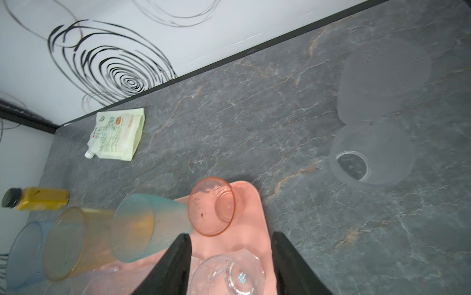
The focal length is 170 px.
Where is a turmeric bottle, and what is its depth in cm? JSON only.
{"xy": [41, 198], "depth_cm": 41.9}
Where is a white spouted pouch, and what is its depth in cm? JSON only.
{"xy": [115, 136], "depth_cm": 46.0}
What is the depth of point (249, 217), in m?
0.278
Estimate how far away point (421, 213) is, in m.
0.210
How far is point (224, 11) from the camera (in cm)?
35.2
